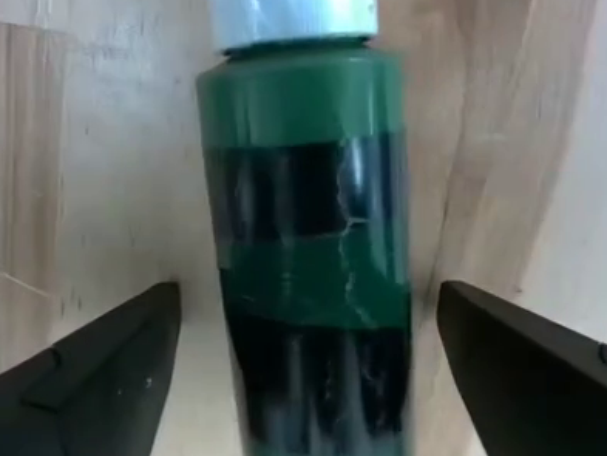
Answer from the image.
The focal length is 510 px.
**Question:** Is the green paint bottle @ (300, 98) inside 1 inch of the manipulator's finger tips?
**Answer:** no

